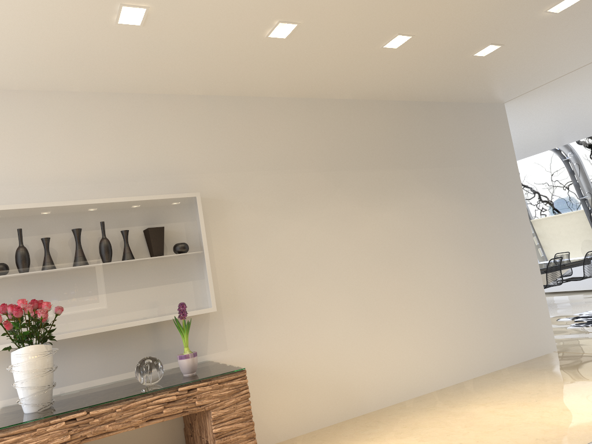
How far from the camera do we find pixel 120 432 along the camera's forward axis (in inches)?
114

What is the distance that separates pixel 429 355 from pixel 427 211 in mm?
1423

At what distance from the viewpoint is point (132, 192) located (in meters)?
3.90

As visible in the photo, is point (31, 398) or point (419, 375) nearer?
point (31, 398)

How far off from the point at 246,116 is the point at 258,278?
1.41 meters

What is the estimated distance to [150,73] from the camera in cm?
374

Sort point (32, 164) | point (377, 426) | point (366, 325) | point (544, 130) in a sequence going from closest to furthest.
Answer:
1. point (32, 164)
2. point (377, 426)
3. point (366, 325)
4. point (544, 130)

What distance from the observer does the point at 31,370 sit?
9.47 feet

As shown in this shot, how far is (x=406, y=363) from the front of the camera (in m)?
4.78

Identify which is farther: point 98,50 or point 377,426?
point 377,426

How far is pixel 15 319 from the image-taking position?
3.12 m

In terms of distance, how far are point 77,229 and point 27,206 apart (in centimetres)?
34

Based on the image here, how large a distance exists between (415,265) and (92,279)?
9.82ft

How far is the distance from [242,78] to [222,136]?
1.70 ft

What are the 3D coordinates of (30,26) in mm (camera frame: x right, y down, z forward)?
(-1502, -1106, 2899)

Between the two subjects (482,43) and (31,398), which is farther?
(482,43)

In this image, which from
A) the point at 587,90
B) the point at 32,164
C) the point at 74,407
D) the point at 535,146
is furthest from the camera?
the point at 535,146

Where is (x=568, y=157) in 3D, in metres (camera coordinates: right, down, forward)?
(5.58, -1.32, 10.49)

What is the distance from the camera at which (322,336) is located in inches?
175

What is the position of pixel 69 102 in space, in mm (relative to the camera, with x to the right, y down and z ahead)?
(-1684, -890, 3804)

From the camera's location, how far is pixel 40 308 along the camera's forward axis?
10.2 feet

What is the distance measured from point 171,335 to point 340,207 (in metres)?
1.90

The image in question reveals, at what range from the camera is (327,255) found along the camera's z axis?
181 inches
